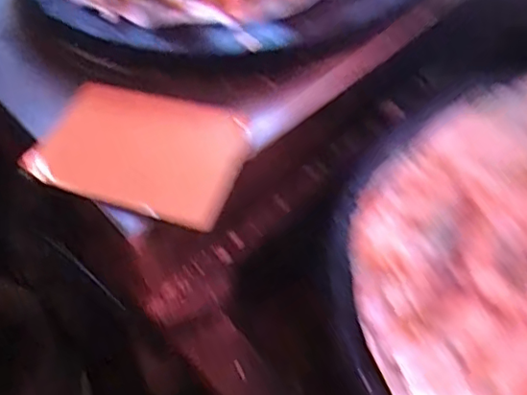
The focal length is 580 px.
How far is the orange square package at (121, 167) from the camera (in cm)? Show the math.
Endpoints: (27, 151), (225, 204)
Physical span ≈ 14.2 cm
Span in the image = √((225 - 27)² + (204 - 151)²) = 205 px
Depth = focal length × physical span / span in the image = 580 × 14.2 / 205 = 40.2 cm
